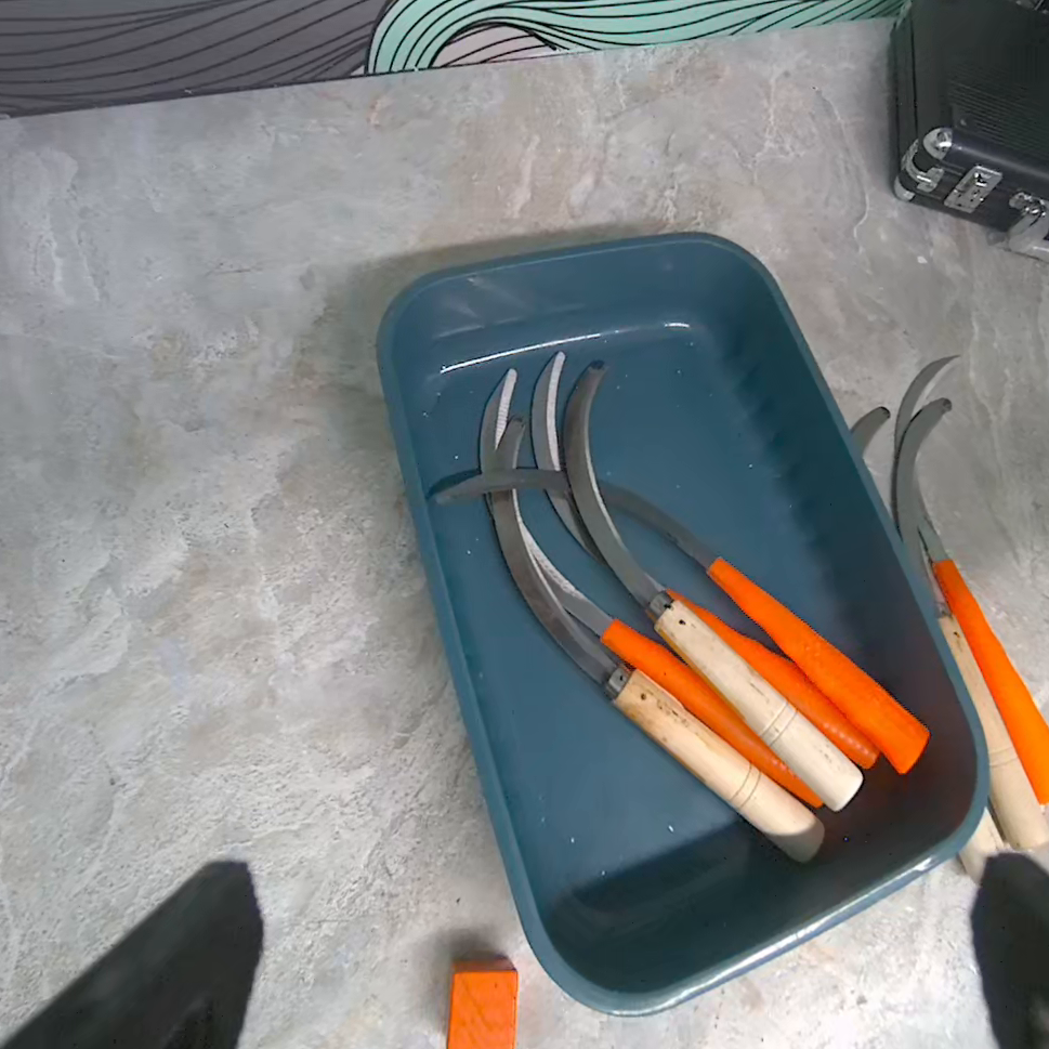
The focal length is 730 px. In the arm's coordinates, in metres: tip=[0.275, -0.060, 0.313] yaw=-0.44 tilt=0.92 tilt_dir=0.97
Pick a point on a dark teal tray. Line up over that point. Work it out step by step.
Dark teal tray: at (658, 299)
Where the gripper would land: (500, 837)
Offset right in the image ~ 0.088 m
Offset up in the image ~ 0.301 m
Image right, in the arm's axes = (cos(yaw), sin(yaw)) = (cos(-0.44), sin(-0.44)) = (0.905, -0.426)
Image up, in the arm's axes = (-sin(yaw), cos(yaw)) = (0.426, 0.905)
Move = offset right * image right + offset up * image up = 0.088 * (0.905, -0.426) + 0.301 * (0.426, 0.905) = (0.208, 0.235) m
New position = tip + move = (0.275, -0.060) + (0.208, 0.235) = (0.483, 0.175) m
Distance to move = sqrt(0.208**2 + 0.235**2) = 0.314 m
Lined up to begin with (within 0.02 m)? 0.314 >= 0.02, so no
